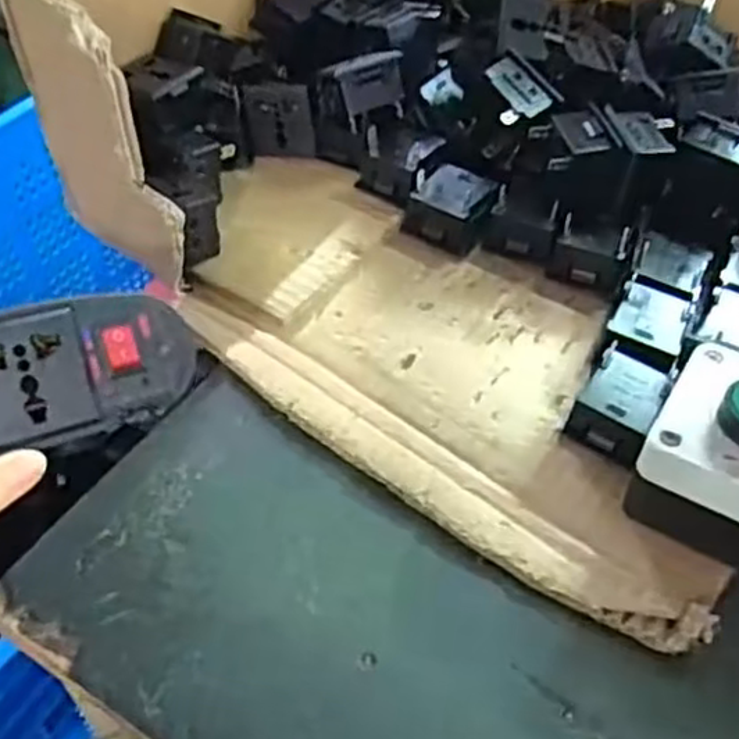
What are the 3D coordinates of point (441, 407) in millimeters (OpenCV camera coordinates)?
(33, 18, 406)

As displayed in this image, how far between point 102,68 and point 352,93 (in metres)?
0.14

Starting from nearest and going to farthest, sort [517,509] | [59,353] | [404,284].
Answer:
[59,353] → [517,509] → [404,284]

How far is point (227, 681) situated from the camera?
12.88 inches

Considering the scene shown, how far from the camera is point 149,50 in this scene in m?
0.49

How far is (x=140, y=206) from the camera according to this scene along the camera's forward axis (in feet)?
1.39

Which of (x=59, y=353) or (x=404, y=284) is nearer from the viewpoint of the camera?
(x=59, y=353)

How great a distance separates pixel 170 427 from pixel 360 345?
98 mm

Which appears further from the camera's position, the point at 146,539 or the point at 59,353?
the point at 146,539

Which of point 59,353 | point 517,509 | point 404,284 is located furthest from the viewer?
point 404,284

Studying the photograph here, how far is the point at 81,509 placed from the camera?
0.37m

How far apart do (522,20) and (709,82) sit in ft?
0.35

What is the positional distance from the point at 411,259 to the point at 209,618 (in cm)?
21.4

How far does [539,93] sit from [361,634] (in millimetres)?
292

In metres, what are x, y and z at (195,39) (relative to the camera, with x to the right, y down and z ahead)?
(-0.096, -0.181, 0.484)

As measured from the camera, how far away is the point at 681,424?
345mm

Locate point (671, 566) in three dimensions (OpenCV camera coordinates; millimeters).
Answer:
(124, 81, 361)

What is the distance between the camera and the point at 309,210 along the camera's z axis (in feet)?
1.59

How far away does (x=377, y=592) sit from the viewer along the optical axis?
352 mm

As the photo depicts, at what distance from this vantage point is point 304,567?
35.7 cm

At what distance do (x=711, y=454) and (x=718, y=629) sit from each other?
69 millimetres

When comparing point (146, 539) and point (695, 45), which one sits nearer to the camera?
point (146, 539)

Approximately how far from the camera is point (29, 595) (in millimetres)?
343
